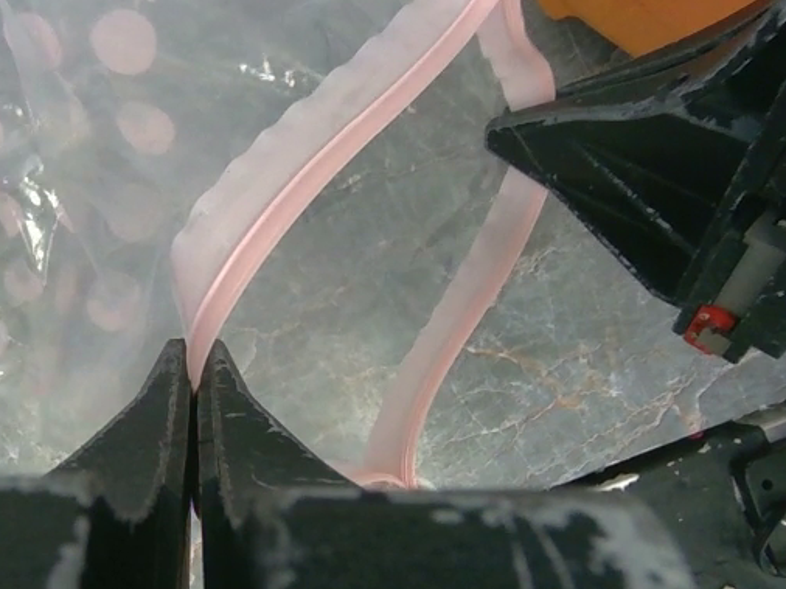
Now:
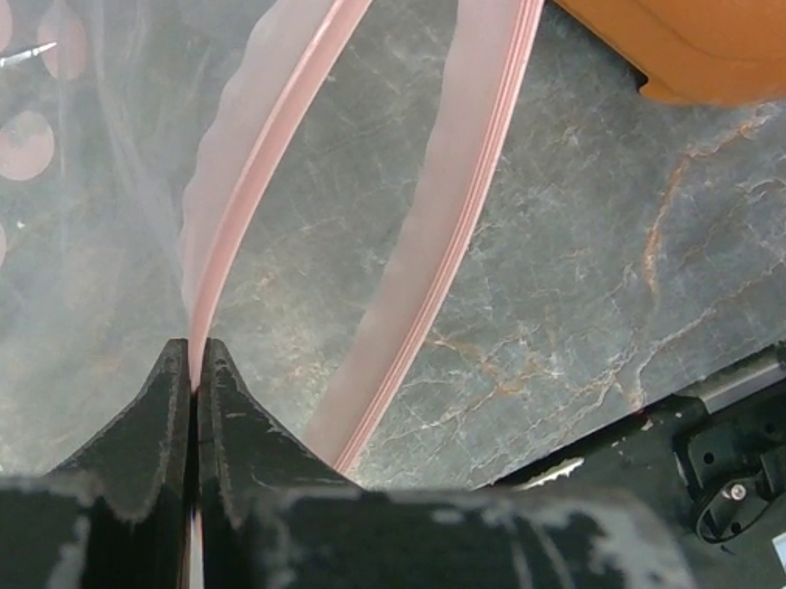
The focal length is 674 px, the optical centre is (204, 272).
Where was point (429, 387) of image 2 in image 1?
[490, 396]
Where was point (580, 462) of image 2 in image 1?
[635, 478]
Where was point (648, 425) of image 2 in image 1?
[706, 448]
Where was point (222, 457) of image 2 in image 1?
on the gripper
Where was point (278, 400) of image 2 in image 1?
[350, 397]
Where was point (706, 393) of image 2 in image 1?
[766, 423]
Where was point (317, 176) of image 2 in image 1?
[395, 196]
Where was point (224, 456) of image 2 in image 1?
on the gripper
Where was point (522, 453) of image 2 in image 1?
[578, 464]
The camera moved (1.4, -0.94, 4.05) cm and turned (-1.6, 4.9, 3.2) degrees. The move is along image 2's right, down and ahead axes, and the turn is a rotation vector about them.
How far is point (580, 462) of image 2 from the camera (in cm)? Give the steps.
In image 1: (635, 478)
Lens distortion: small
Without the rotation = (635, 478) rotated by (1.6, -4.9, -3.2) degrees = (565, 427)
Parallax in y = 427 − 462 = -35 px
Pixels from centre = 427 − 272 = 155 px
Depth = (focal length × move down − pixels from centre × move ahead) / parallax = (674 × (-0.94) − 155 × 4.05) / (-35) = (-633.56 − 627.75) / (-35) = -1261.31 / (-35) = 36.0 cm
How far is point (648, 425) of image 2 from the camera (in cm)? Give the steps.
In image 1: (706, 448)
Lens distortion: small
Without the rotation = (706, 448) rotated by (1.6, -4.9, -3.2) degrees = (627, 394)
Parallax in y = 394 − 425 = -31 px
Pixels from centre = 394 − 272 = 122 px
Depth = (focal length × move down − pixels from centre × move ahead) / parallax = (674 × (-0.94) − 122 × 4.05) / (-31) = (-633.56 − 494.1) / (-31) = -1127.66 / (-31) = 36.4 cm
